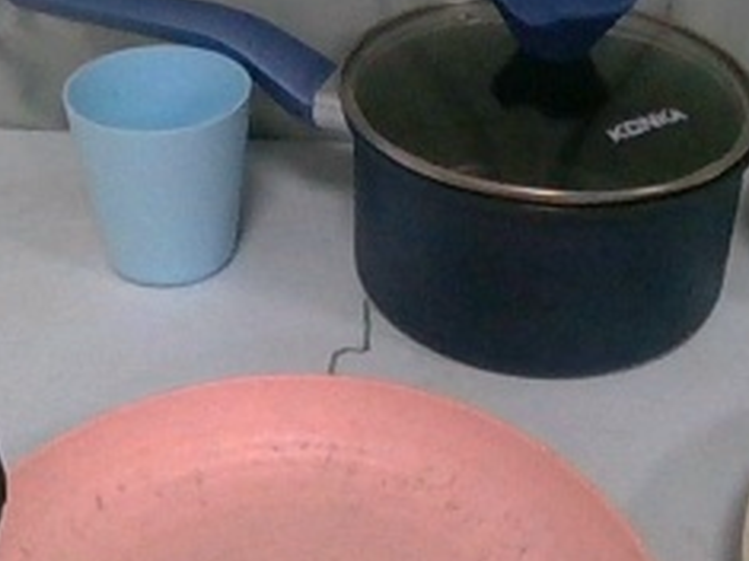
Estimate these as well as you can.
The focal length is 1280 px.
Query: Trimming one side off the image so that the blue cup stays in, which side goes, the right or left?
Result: right
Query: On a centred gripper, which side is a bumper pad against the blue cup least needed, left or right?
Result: right
